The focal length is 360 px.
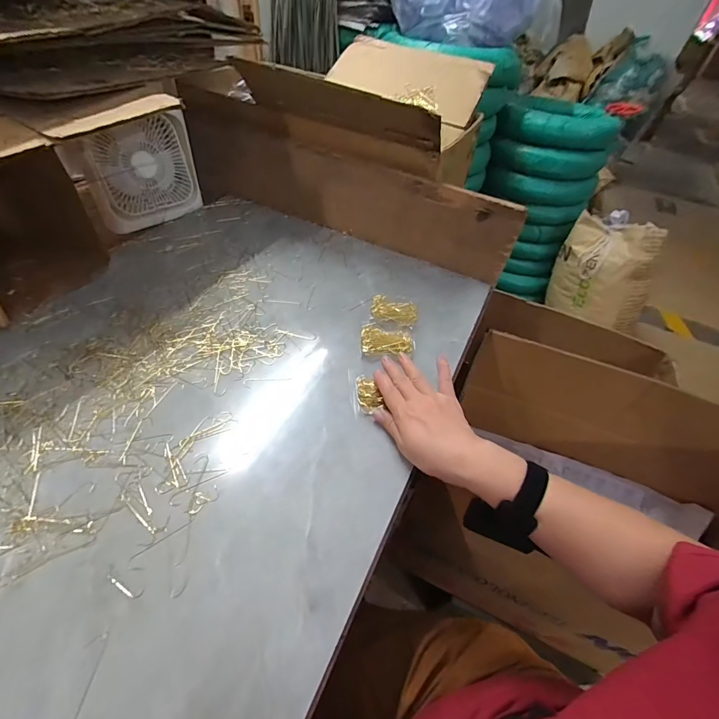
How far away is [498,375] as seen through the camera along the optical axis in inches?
31.06

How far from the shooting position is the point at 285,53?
136.7 cm

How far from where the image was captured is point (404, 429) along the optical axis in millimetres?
401

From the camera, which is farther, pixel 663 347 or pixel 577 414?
pixel 663 347

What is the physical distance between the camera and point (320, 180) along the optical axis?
713 millimetres

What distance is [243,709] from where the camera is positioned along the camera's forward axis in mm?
268

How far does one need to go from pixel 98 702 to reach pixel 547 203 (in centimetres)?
167.9

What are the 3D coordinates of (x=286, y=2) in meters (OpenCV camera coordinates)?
(-0.255, -1.247, 1.273)

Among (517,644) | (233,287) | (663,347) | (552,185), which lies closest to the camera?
(517,644)

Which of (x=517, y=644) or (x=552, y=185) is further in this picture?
(x=552, y=185)

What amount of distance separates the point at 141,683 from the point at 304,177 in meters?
0.756

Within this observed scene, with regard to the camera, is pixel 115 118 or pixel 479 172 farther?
pixel 479 172

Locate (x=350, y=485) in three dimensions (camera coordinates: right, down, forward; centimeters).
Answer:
(-0.9, 13.3, 38.6)

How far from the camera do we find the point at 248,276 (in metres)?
0.625

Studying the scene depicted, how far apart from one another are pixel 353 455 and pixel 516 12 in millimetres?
1457

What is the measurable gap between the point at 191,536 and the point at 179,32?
67.5cm

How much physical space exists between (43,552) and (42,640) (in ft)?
0.233

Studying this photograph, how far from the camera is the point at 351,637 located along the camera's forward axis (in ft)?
1.413

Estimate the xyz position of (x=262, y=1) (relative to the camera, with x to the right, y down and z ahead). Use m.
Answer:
(-0.337, -1.240, 1.263)

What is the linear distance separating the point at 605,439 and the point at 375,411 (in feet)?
2.032

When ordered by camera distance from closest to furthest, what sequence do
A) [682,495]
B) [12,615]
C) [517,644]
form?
[12,615], [517,644], [682,495]

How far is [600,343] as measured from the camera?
3.613 ft

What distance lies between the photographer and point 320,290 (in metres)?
0.622
